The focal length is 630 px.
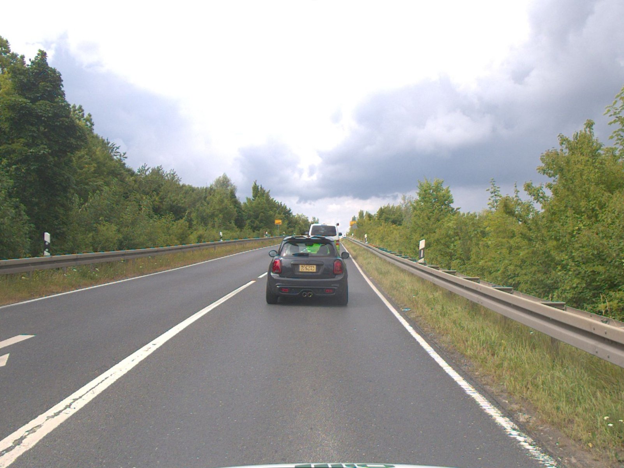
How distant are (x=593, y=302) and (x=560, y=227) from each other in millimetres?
1387

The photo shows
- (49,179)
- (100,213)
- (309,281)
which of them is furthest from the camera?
(100,213)

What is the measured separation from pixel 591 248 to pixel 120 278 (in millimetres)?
14187

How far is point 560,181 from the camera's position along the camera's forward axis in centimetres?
1099

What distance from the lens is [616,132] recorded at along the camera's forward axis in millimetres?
12334

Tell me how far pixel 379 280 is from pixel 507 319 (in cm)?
1103

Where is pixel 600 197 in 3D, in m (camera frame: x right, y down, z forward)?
(4.92, -0.59, 10.76)

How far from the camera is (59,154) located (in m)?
20.7

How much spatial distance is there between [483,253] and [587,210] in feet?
22.8

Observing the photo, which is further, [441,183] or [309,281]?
[441,183]

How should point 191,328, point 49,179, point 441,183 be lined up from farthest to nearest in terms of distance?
point 441,183 > point 49,179 > point 191,328

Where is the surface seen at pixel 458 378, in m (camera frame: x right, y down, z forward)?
(1.58, 1.48, 6.77)

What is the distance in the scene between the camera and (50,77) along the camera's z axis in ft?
68.7

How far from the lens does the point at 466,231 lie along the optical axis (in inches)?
812

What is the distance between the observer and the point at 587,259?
10369 mm

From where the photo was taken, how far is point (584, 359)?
6.60 meters

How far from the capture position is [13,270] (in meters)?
14.0

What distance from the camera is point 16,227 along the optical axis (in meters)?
17.8

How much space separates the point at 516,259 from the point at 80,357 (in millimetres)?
10506

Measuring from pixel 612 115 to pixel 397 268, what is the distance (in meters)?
11.2

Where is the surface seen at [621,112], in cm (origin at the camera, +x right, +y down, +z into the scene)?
(597, -223, 1212)

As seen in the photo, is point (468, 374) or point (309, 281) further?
point (309, 281)

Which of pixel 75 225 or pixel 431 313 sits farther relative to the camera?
pixel 75 225
